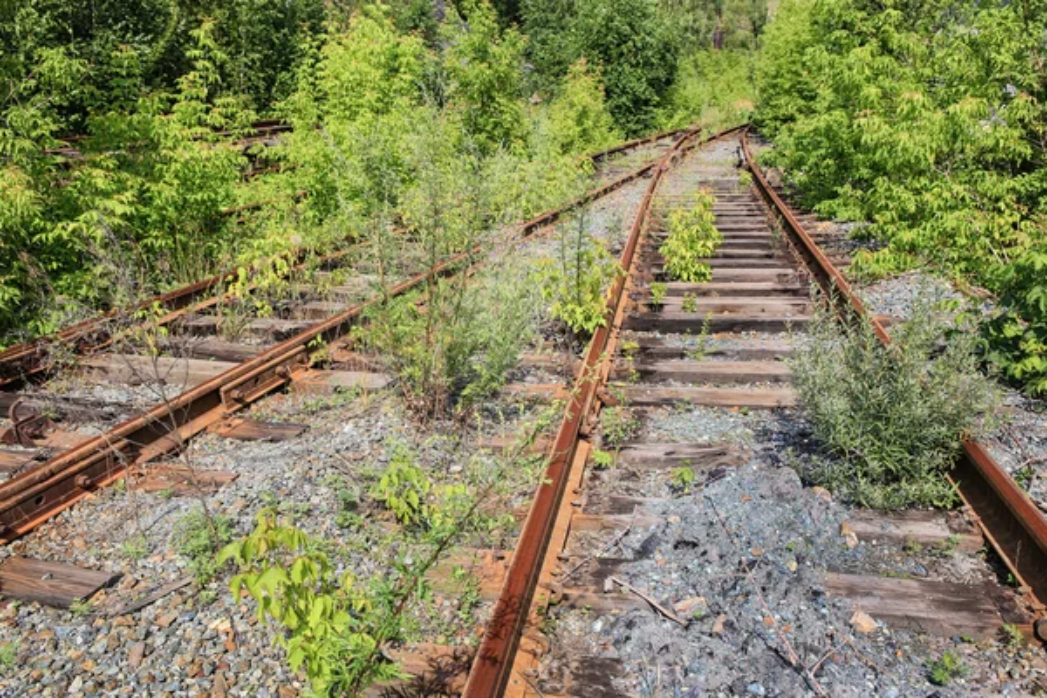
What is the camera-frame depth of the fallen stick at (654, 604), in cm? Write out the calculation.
Edge pixels: (610, 576), (686, 626)
Real size parallel to the image plane ≈ 35.1 cm
Apparent size = sqrt((686 - 610)^2 + (626 - 576)^2) = 91 px
Focal length ≈ 750 px
Distance = focal length * real size / apparent size = 750 * 35.1 / 91 = 289.3 cm
